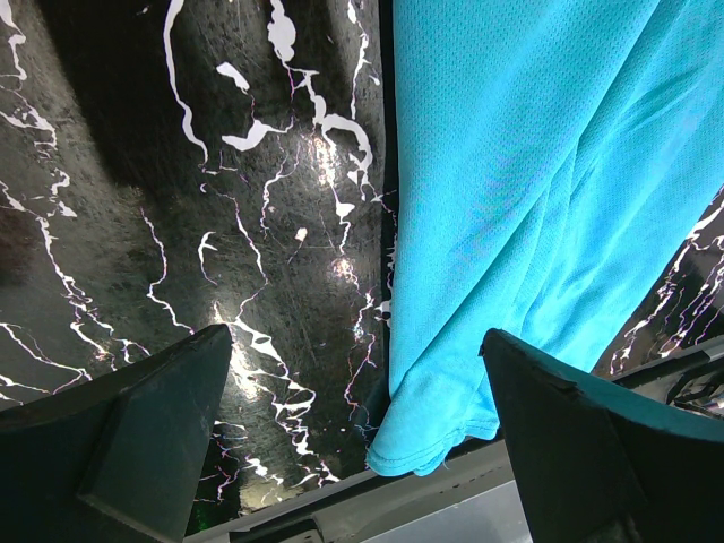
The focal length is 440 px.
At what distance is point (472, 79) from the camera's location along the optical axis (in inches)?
5.72

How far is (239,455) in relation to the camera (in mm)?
288

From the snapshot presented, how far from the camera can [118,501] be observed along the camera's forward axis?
3.15 inches

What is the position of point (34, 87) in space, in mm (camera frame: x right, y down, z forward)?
(-93, -53, 124)

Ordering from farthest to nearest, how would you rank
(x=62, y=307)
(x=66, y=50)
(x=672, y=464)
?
1. (x=62, y=307)
2. (x=66, y=50)
3. (x=672, y=464)

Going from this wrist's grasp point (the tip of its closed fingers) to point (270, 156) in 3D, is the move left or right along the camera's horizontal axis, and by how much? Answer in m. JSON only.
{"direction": "left", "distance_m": 0.032}

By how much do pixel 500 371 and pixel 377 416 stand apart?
197 mm

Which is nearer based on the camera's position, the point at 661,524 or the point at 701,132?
the point at 661,524

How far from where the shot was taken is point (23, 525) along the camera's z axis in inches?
2.43

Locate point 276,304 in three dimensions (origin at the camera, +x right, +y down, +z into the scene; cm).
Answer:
(-4.1, 1.4, 21.0)

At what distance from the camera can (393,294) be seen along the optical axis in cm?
21.5

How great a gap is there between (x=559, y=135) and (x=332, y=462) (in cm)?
27.9

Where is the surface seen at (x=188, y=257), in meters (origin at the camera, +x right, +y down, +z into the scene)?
(-0.070, -0.007, 0.177)

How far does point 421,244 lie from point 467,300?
2.10 inches

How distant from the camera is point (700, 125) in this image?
0.706ft

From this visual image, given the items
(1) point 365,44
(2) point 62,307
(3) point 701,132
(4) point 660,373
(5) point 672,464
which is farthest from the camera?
(4) point 660,373

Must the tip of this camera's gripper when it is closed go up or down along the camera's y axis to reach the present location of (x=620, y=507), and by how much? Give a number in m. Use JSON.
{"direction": "down", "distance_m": 0.019}

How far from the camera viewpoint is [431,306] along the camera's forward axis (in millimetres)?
221

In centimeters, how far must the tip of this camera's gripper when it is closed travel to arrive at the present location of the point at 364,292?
7.6

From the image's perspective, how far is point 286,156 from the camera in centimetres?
16.3

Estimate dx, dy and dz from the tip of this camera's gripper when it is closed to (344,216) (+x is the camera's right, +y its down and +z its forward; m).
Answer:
(-0.006, -0.045, 0.040)

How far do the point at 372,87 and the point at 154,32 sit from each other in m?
0.070

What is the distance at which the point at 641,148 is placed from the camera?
0.209m

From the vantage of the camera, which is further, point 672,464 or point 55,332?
point 55,332

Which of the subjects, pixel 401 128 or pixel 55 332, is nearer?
pixel 401 128

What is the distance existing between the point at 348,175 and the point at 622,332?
29.4cm

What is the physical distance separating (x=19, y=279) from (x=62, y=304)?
1.8 centimetres
